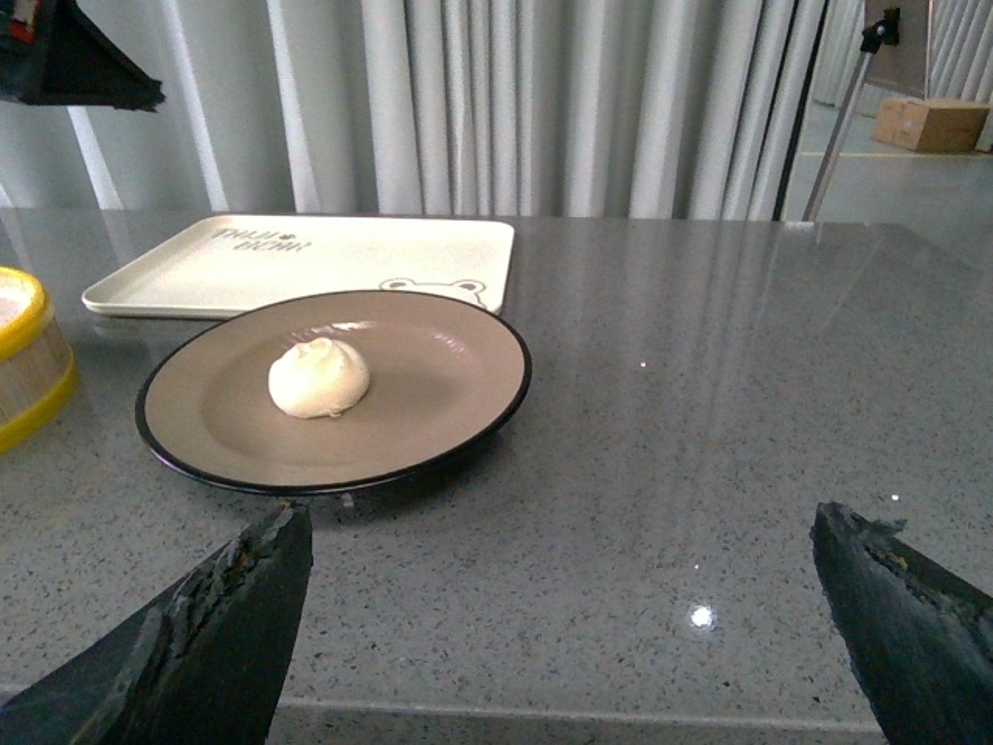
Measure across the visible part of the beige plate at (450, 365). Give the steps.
Physical size: about 21.5 cm
Opposite edges: (137, 424), (529, 359)
Size in the image = sqrt((529 - 137)^2 + (424 - 359)^2) = 397 px
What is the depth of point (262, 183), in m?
0.821
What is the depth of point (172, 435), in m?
0.313
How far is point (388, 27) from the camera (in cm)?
69.7
